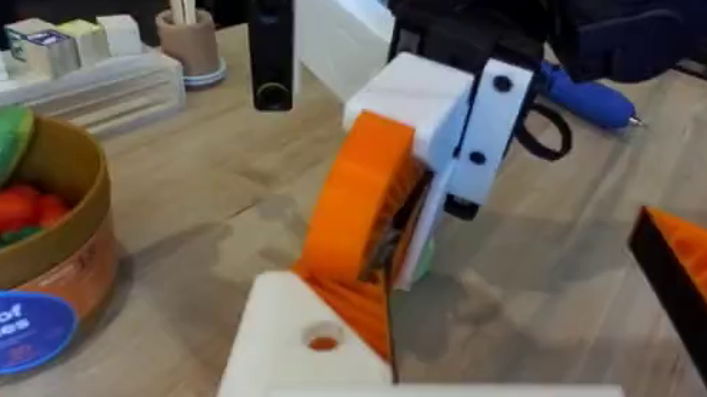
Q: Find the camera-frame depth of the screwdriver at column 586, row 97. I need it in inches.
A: 24.4 in.
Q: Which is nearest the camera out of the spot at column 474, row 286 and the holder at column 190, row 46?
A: The spot at column 474, row 286.
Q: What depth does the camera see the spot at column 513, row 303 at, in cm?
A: 38.2 cm.
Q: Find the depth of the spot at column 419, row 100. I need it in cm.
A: 17.8 cm.
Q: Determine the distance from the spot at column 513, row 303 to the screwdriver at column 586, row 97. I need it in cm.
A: 35.2 cm.
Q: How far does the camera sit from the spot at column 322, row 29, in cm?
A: 28.2 cm.
